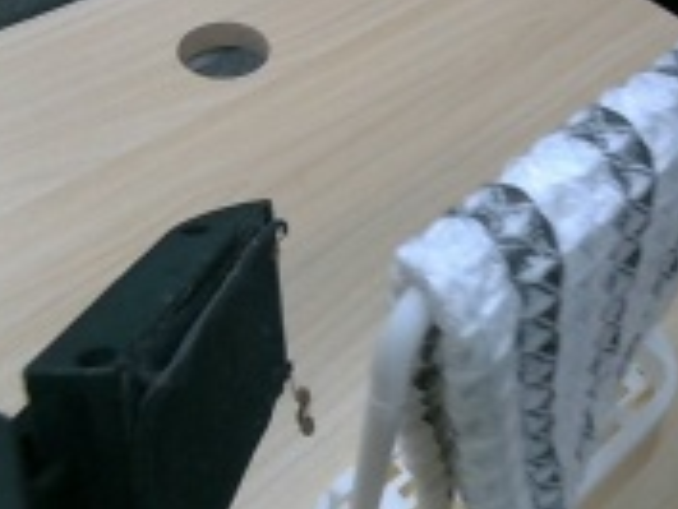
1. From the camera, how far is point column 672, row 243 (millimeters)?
About 203 mm
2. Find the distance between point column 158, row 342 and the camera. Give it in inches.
About 2.9 in
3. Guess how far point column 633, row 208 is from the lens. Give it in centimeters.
About 17.0 cm
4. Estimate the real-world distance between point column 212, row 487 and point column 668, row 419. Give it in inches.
About 11.8 in
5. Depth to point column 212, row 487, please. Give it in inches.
About 3.4 in
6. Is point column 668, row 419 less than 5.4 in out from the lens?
No
